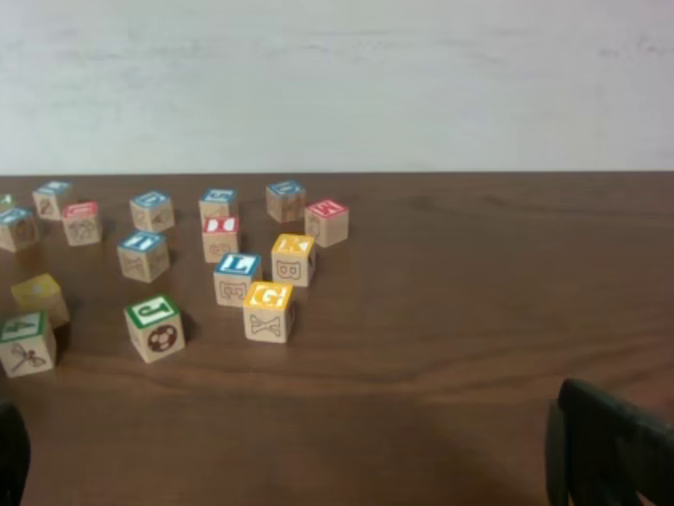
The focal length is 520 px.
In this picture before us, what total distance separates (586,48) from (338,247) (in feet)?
1.10

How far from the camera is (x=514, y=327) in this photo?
383mm

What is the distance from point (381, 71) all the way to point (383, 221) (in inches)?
6.71

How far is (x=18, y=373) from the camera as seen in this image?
0.32m

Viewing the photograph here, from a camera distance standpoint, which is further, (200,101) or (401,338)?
(200,101)

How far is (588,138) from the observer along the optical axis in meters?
0.61

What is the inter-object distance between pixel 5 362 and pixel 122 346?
0.243 feet

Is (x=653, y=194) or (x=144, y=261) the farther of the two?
(x=653, y=194)

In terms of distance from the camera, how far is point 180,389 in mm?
320

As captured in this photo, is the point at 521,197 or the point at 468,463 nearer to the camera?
the point at 468,463

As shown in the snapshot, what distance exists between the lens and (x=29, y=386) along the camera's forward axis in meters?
0.32

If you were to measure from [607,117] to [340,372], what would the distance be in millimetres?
447

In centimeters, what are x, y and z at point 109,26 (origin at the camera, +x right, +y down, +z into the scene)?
(-24.3, -24.2, 52.6)

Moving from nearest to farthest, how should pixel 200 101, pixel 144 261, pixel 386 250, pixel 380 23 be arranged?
1. pixel 144 261
2. pixel 386 250
3. pixel 380 23
4. pixel 200 101

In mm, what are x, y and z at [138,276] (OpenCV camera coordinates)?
(-166, 19, 417)

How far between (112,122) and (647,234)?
563 mm

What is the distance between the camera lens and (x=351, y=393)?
0.32 meters

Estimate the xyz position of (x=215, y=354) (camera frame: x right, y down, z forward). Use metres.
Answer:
(-0.084, 0.069, 0.349)

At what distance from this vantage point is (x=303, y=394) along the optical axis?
0.32 m

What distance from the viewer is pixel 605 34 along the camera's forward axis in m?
0.55

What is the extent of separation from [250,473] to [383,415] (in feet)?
0.28

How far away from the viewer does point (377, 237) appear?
487 mm

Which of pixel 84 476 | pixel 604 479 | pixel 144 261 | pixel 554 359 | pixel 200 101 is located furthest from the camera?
pixel 200 101
